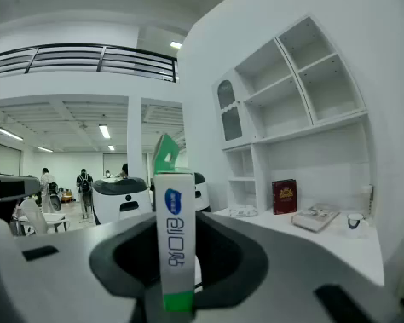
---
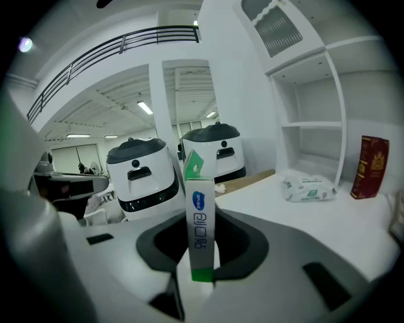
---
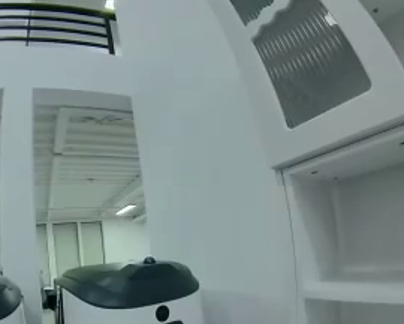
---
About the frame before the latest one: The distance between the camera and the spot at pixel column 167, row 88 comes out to 2.32 m.
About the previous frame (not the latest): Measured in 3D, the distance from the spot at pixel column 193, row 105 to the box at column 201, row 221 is 4.34 m.
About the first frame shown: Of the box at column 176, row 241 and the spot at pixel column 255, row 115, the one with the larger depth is the spot at pixel column 255, row 115.
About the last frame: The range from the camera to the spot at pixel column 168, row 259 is 1.31 m.
